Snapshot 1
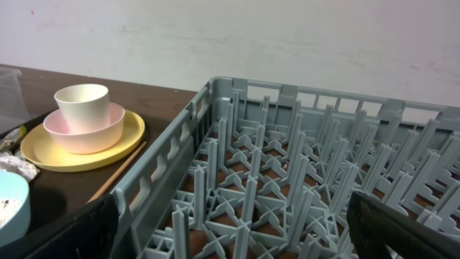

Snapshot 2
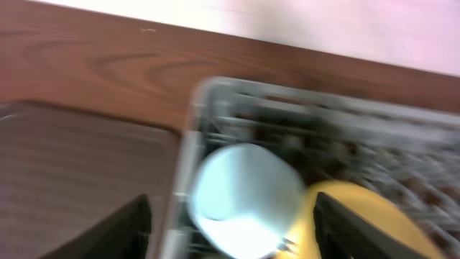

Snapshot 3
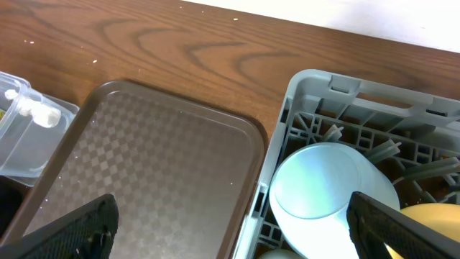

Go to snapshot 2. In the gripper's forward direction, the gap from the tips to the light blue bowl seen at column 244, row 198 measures 9.3 cm.
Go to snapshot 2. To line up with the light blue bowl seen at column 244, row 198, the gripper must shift right.
